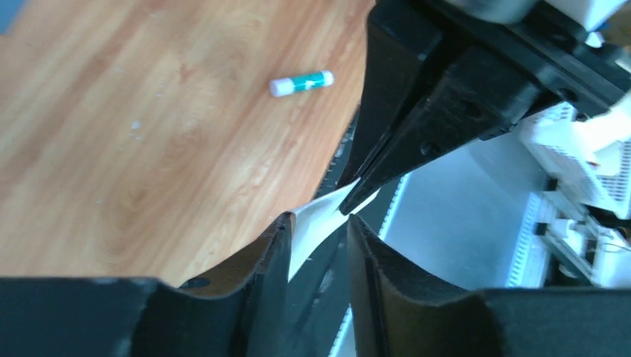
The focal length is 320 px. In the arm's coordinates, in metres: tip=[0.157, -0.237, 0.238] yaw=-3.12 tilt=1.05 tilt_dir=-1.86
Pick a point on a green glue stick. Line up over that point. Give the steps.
Green glue stick: at (286, 85)
Where the gripper would land: (312, 218)
Error right in the image ~ 0.071 m (as if seen from straight overhead; perspective puts the point's pixel left of the landing spot)
Error up in the image ~ 0.149 m
Image right, in the arm's axes = (cos(yaw), sin(yaw)) = (cos(-3.12), sin(-3.12)) = (-1.000, -0.022)
Image up, in the arm's axes = (-sin(yaw), cos(yaw)) = (0.022, -1.000)
Move = error right * image right + error up * image up = 0.071 * (-1.000, -0.022) + 0.149 * (0.022, -1.000) = (-0.068, -0.151) m
Goal = tip + move = (0.157, -0.237) + (-0.068, -0.151) = (0.089, -0.388) m
Length of the move = sqrt((-0.068)**2 + (-0.151)**2) = 0.166 m
Lined up before the move (within 0.02 m)? 0.166 >= 0.02, so no
